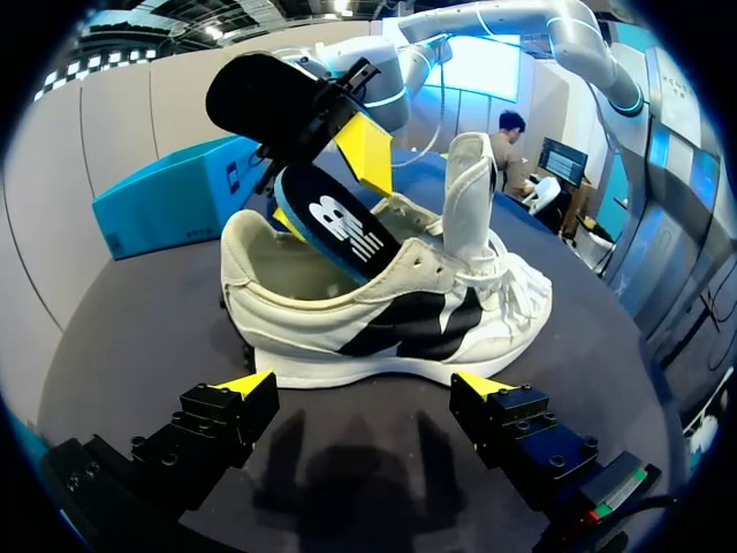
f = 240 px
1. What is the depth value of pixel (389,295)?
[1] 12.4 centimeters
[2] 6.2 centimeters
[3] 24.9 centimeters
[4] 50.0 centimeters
1
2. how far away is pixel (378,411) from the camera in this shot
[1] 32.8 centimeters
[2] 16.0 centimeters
2
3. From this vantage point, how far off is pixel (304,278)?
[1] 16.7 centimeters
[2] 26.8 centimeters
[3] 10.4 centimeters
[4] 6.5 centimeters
1
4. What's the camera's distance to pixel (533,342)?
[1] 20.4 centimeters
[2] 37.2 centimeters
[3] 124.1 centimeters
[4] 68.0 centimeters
1
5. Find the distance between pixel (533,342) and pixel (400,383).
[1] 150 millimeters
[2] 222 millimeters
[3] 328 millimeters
1
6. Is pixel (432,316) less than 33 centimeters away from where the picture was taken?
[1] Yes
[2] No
1
